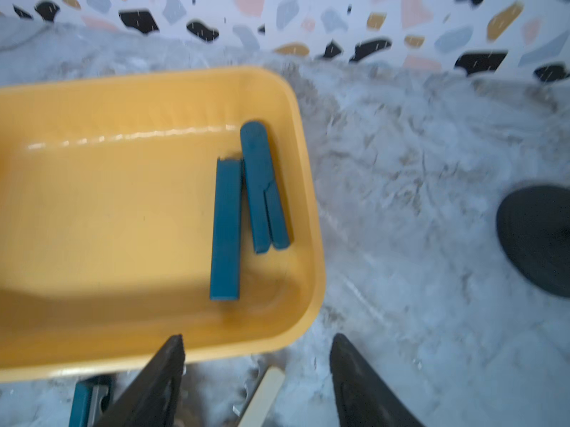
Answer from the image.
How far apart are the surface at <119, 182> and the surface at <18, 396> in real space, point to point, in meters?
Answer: ~0.214 m
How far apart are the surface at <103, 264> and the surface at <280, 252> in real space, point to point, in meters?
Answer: ~0.190 m
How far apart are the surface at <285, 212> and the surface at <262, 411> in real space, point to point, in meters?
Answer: ~0.170 m
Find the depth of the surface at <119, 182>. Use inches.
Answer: ~10.3 in
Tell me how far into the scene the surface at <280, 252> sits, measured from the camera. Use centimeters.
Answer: ~25.8 cm
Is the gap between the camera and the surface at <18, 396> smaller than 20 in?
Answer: yes
